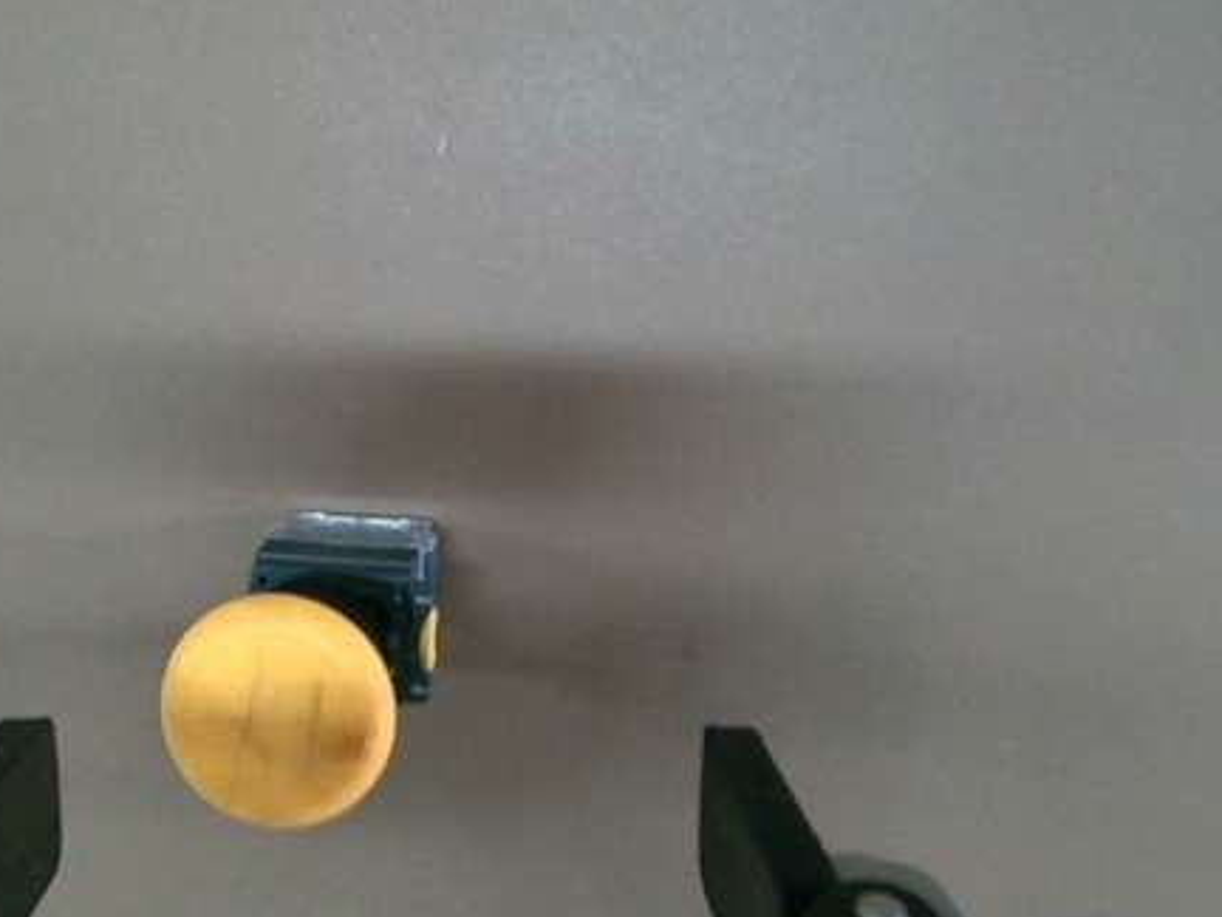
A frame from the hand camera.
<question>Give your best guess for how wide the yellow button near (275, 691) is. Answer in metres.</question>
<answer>0.038 metres</answer>
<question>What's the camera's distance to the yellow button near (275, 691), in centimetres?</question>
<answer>17.5 centimetres</answer>
